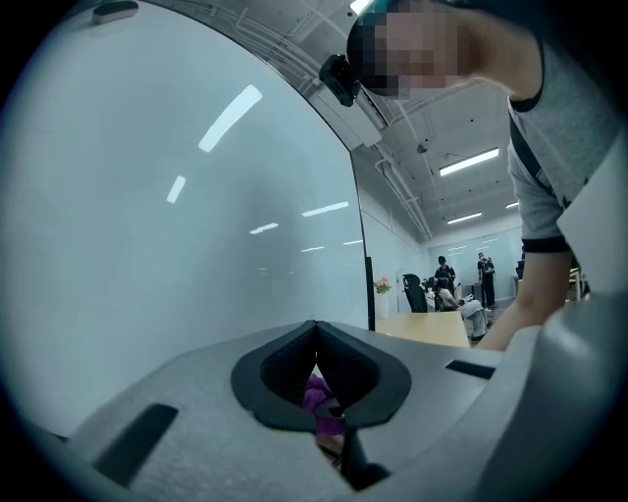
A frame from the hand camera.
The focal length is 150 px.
Comparing the spot at pixel (351, 205) with the spot at pixel (295, 147), the object at greater depth is the spot at pixel (351, 205).
The difference in camera distance, the spot at pixel (382, 298) minus the spot at pixel (230, 288), is 0.95 meters.
The spot at pixel (310, 160) has a depth from the camera of 0.37 meters.
